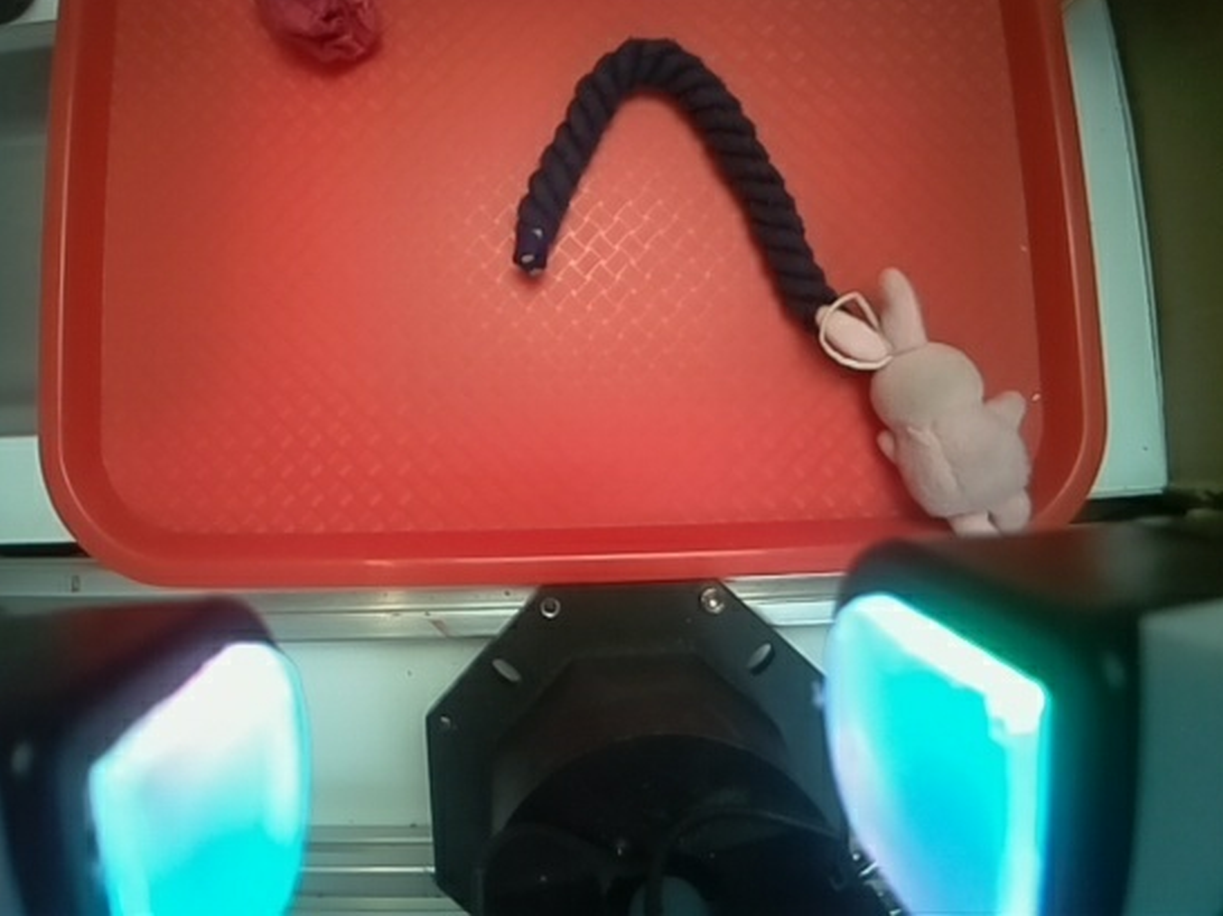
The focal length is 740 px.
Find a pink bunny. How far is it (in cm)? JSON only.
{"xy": [953, 444], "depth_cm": 28.5}
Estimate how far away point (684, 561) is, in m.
0.290
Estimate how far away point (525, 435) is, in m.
0.310
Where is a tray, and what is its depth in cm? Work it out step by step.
Location: (310, 384)
Edges: (48, 213), (1085, 213)
Size in pixels = 1085 - 48 = 1037 px
Physical size: about 44.5 cm
Depth = focal length * physical size / size in pixels = 740 * 44.5 / 1037 = 31.8 cm
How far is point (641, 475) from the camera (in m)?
0.310
